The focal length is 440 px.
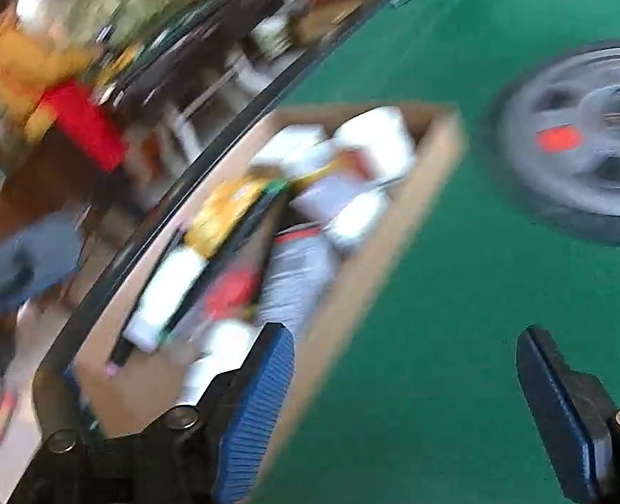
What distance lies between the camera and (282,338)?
4.40 inches

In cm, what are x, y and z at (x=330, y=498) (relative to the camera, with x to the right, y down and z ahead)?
(0.4, 12.0, 19.1)

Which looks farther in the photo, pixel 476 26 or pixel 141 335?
pixel 476 26

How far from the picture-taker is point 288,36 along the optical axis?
2.866m

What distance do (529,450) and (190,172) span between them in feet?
1.482

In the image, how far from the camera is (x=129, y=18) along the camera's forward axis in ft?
8.893

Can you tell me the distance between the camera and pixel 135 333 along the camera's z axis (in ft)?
0.997

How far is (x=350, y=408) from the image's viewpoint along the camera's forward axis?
217 millimetres

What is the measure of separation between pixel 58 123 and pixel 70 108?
0.081 metres

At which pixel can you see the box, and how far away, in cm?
[354, 295], 23.9 cm

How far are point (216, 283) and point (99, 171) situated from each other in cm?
180.5

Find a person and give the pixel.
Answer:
[33,67]

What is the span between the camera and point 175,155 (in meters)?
2.397

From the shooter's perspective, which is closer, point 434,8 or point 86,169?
point 434,8

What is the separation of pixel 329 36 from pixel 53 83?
4.872ft

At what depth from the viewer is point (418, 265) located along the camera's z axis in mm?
250

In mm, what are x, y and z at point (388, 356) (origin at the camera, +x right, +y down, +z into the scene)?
(40, 55, 224)

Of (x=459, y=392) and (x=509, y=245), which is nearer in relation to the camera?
(x=459, y=392)

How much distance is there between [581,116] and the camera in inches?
9.76
